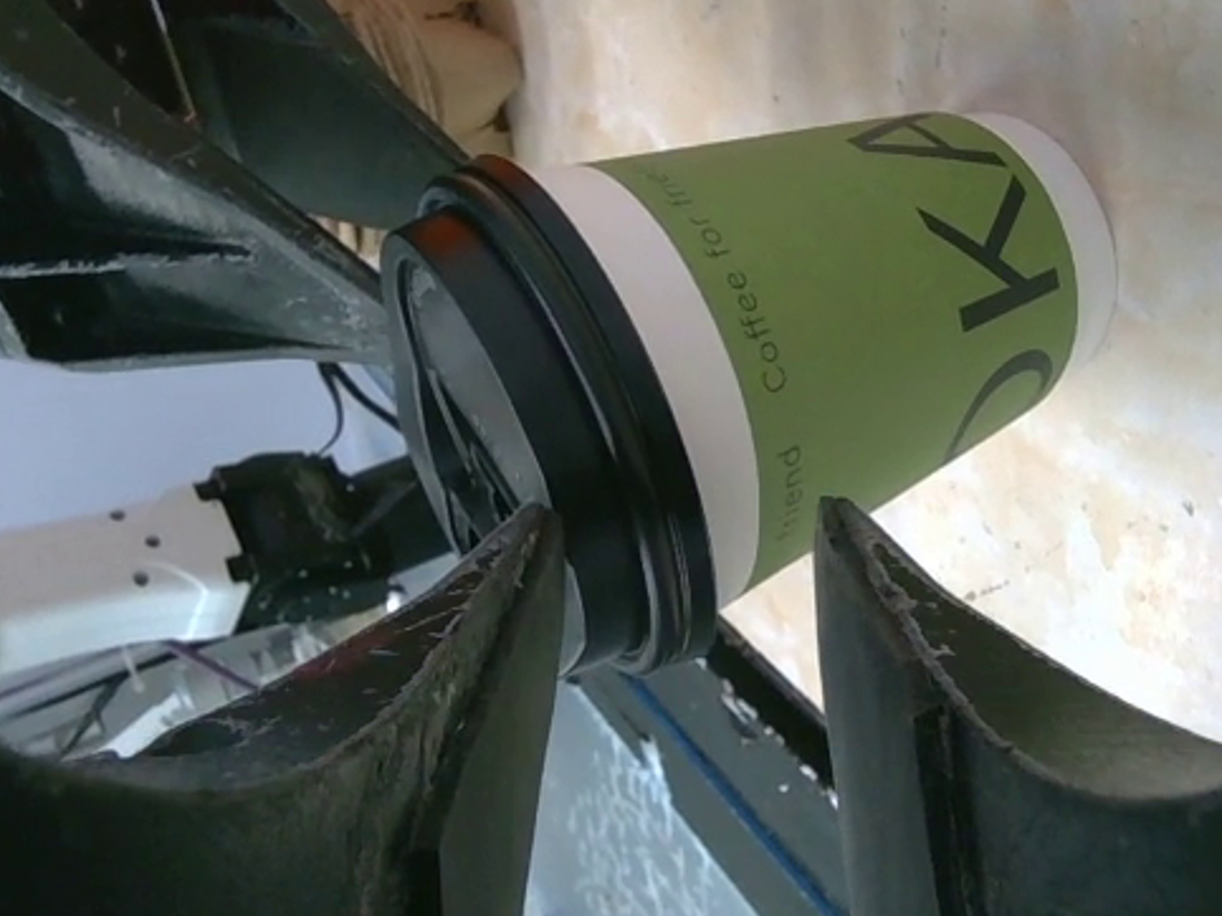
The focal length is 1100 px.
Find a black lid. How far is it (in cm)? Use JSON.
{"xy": [535, 413], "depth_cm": 14.9}
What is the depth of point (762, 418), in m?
0.158
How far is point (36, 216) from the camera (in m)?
0.203
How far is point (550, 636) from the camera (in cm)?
13.0
